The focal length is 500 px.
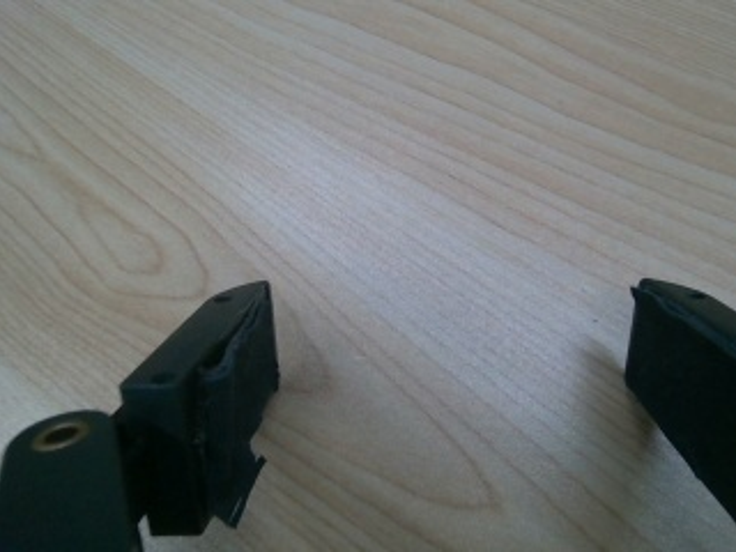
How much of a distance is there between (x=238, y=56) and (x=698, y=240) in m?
0.14

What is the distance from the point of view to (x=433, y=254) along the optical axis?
0.12 m

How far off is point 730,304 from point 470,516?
0.08 metres

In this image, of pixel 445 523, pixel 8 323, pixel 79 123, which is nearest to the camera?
pixel 445 523

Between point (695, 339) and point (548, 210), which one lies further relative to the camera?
point (548, 210)

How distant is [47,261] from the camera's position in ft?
0.41

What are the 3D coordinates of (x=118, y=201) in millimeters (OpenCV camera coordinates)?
(-64, -19, 134)

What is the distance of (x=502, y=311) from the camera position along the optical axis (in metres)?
0.11

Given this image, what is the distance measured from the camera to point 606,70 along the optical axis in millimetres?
147

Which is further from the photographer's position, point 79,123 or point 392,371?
point 79,123

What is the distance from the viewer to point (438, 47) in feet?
0.51

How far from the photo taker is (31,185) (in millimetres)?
138

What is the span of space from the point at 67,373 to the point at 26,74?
4.07 inches

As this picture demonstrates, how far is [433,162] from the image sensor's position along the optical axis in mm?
133

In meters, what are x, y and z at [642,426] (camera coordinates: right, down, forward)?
(0.056, 0.031, 0.097)

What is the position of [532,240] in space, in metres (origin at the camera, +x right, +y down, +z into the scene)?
(0.040, -0.009, 0.120)

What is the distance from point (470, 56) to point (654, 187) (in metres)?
0.07

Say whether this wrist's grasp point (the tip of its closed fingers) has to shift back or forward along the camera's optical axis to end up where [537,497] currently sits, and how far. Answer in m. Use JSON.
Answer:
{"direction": "back", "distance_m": 0.018}

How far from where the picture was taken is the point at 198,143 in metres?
0.14

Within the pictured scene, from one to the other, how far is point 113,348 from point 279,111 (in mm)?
77

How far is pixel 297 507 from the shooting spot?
0.312 feet

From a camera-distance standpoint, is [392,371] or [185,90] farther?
[185,90]

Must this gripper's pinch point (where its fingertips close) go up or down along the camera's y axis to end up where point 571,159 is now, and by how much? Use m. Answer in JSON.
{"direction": "up", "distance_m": 0.038}

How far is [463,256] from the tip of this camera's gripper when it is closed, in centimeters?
1.4

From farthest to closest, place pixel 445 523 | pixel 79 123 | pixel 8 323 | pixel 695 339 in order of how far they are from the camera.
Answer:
pixel 79 123 → pixel 8 323 → pixel 445 523 → pixel 695 339

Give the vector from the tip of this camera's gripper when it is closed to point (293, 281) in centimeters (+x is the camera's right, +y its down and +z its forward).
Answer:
(-3.6, -0.5, 0.7)

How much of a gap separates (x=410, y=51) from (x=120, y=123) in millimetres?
88
